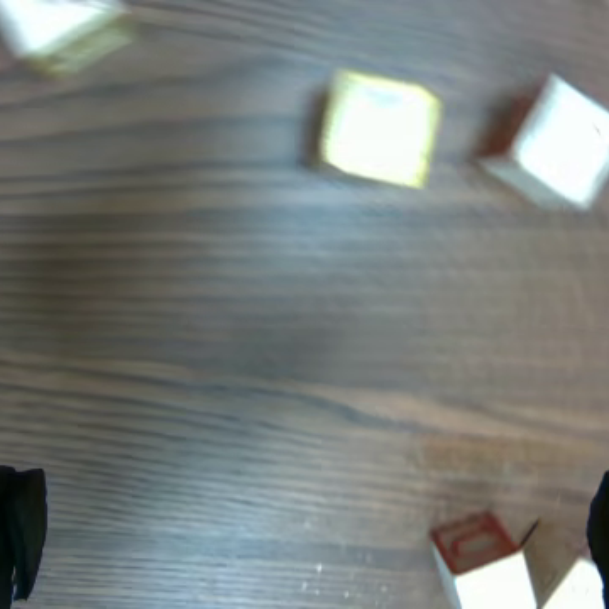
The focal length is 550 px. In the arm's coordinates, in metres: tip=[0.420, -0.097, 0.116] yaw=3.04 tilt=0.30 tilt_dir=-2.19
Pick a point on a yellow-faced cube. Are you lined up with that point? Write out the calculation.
Yellow-faced cube: at (383, 115)
Spot straight below the gripper: (245, 333)
Offset right in the picture ≈ 0.041 m
Offset up in the picture ≈ 0.077 m
Picture right, in the arm's axes = (cos(yaw), sin(yaw)) = (cos(3.04), sin(3.04)) = (-0.995, 0.101)
Picture up, in the arm's axes = (-sin(yaw), cos(yaw)) = (-0.101, -0.995)
Move = offset right · picture right + offset up · picture up = 0.041 · (-0.995, 0.101) + 0.077 · (-0.101, -0.995) = (-0.049, -0.072) m
Target = tip + move = (0.420, -0.097) + (-0.049, -0.072) = (0.371, -0.169) m
Distance to move = √((-0.049)² + (-0.072)²) = 0.087 m
Lined up (within 0.02 m)? 0.087 ≥ 0.02, so no
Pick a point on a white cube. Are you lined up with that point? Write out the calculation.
White cube: at (559, 153)
Spot straight below the gripper: (245, 333)
Offset right in the picture ≈ 0.105 m
Offset up in the picture ≈ 0.067 m
Picture right, in the arm's axes = (cos(yaw), sin(yaw)) = (cos(3.04), sin(3.04)) = (-0.995, 0.101)
Picture up, in the arm's axes = (-sin(yaw), cos(yaw)) = (-0.101, -0.995)
Move = offset right · picture right + offset up · picture up = 0.105 · (-0.995, 0.101) + 0.067 · (-0.101, -0.995) = (-0.111, -0.056) m
Target = tip + move = (0.420, -0.097) + (-0.111, -0.056) = (0.309, -0.153) m
Distance to move = √((-0.111)² + (-0.056)²) = 0.124 m
Lined up (within 0.02 m)? 0.124 ≥ 0.02, so no
